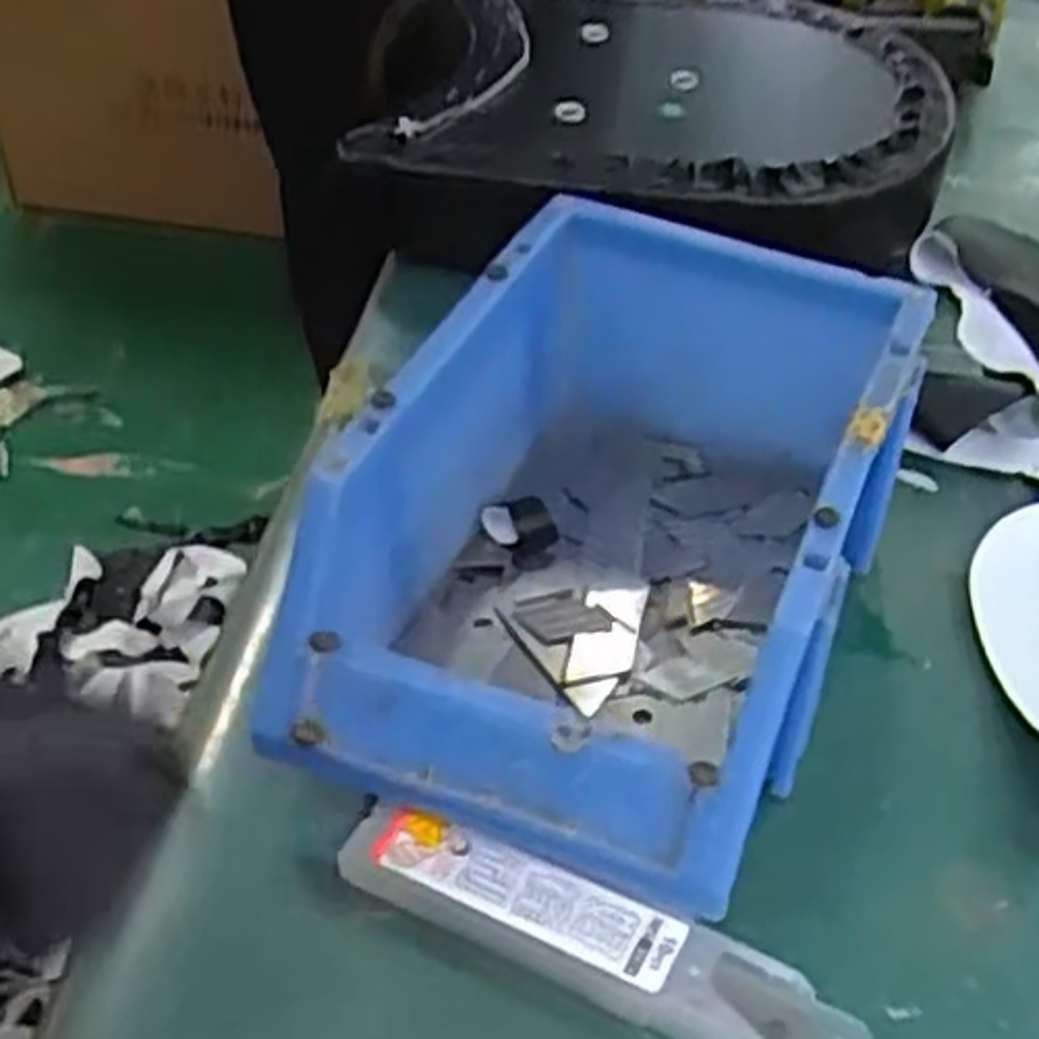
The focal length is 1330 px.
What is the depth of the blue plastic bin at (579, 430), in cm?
35.3
